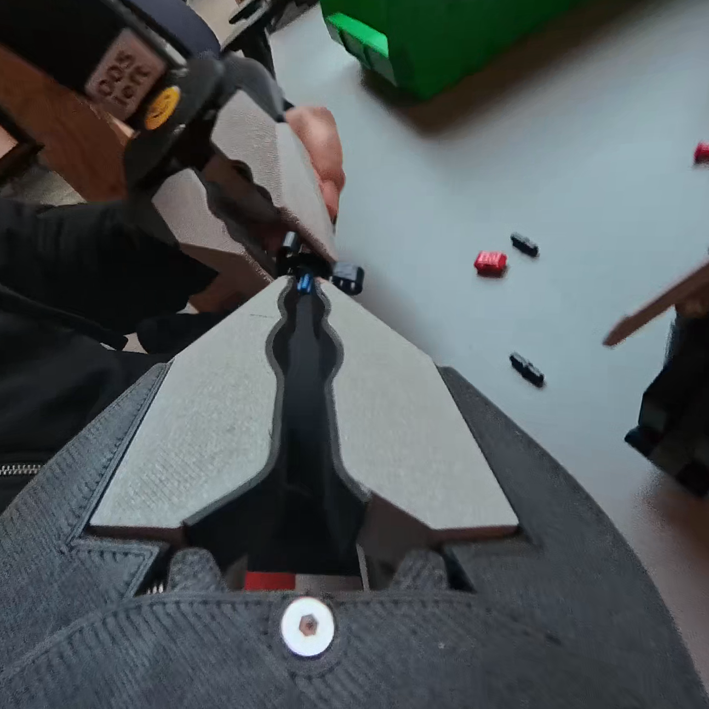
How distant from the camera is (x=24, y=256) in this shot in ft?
1.046

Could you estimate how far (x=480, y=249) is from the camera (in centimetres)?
25.8

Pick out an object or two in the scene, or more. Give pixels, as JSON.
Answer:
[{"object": "small blue pin", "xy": [303, 282]}]

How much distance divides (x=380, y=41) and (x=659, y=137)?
22.9 centimetres

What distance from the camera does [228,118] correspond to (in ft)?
0.600

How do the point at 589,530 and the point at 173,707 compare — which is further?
the point at 589,530

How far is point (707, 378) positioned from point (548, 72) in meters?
0.289

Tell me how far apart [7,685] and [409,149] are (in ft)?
1.202

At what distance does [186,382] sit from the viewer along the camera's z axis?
3.46 inches

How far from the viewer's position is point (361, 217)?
32.1cm

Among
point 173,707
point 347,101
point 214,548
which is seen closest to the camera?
point 173,707

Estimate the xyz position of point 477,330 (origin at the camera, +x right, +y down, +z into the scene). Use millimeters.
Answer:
(60, -14, 230)

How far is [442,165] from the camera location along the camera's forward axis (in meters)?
0.315

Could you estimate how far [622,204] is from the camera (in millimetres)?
237

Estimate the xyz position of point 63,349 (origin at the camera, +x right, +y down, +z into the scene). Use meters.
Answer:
(-0.202, -0.005, 0.285)

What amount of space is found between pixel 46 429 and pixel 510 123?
36.1 centimetres

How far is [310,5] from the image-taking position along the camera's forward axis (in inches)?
29.70
